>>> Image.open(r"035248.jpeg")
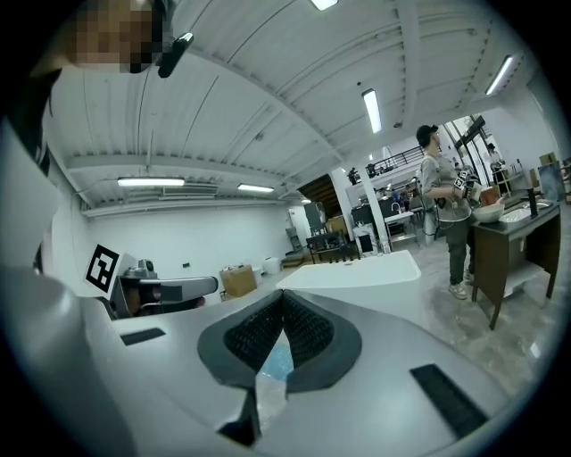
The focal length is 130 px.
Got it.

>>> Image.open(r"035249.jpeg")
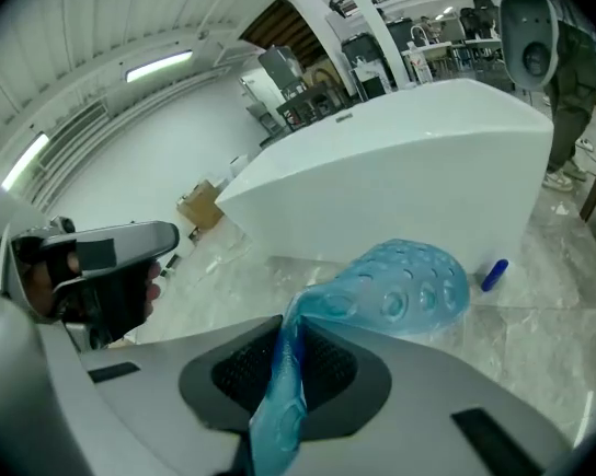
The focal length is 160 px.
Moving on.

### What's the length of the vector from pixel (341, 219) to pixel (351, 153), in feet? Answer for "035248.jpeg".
6.4 feet

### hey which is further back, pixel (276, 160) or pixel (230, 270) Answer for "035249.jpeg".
pixel (230, 270)

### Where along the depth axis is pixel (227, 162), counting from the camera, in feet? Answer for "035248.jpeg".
8.1 feet

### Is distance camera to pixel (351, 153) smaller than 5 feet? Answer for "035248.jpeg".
no

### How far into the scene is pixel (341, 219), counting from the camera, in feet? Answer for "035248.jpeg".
12.6 feet

